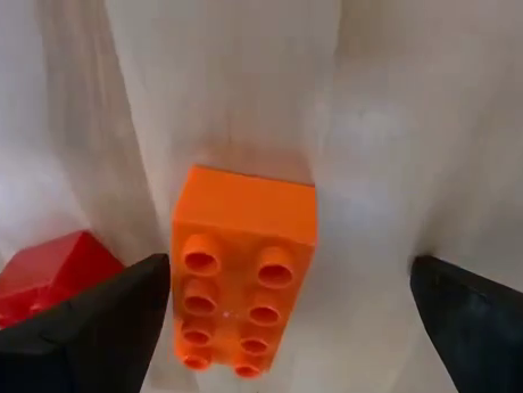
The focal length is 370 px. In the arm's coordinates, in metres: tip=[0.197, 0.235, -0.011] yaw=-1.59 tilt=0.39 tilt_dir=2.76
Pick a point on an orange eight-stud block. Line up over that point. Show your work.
Orange eight-stud block: pixel (243, 268)
Going straight down, the gripper lands at: (296, 272)
Offset right in the image ≈ -0.010 m
Offset up in the image ≈ 0.025 m
Image right, in the arm's axes = (cos(yaw), sin(yaw)) = (cos(-1.59), sin(-1.59)) = (-0.019, -1.000)
Image up, in the arm's axes = (-sin(yaw), cos(yaw)) = (1.000, -0.019)
Move = offset right · image right + offset up · image up = -0.010 · (-0.019, -1.000) + 0.025 · (1.000, -0.019) = (0.025, 0.010) m
Target = tip + move = (0.197, 0.235) + (0.025, 0.010) = (0.222, 0.245) m
Distance to move = √(0.025² + 0.010²) = 0.027 m
Lined up already (within 0.02 m)? 0.027 ≥ 0.02, so no
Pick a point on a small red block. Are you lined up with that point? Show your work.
Small red block: pixel (50, 279)
Going straight down, the gripper lands at: (296, 272)
Offset right in the image ≈ -0.060 m
Offset up in the image ≈ 0.014 m
Image right, in the arm's axes = (cos(yaw), sin(yaw)) = (cos(-1.59), sin(-1.59)) = (-0.019, -1.000)
Image up, in the arm's axes = (-sin(yaw), cos(yaw)) = (1.000, -0.019)
Move = offset right · image right + offset up · image up = -0.060 · (-0.019, -1.000) + 0.014 · (1.000, -0.019) = (0.015, 0.060) m
Target = tip + move = (0.197, 0.235) + (0.015, 0.060) = (0.212, 0.295) m
Distance to move = √(0.015² + 0.060²) = 0.062 m
Lined up (within 0.02 m)? 0.062 ≥ 0.02, so no
